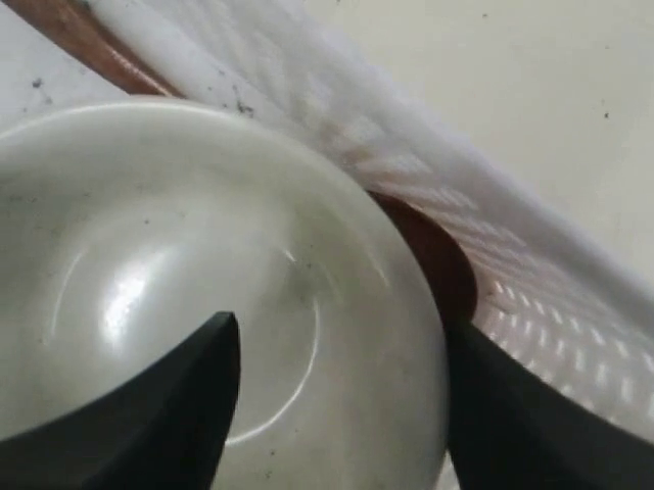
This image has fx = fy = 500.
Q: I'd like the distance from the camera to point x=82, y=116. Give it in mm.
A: around 111 mm
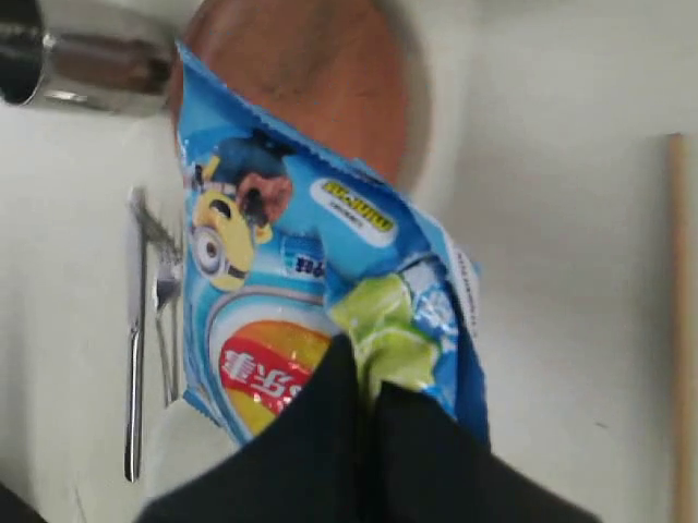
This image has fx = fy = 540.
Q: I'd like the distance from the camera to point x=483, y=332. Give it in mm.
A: around 233 mm
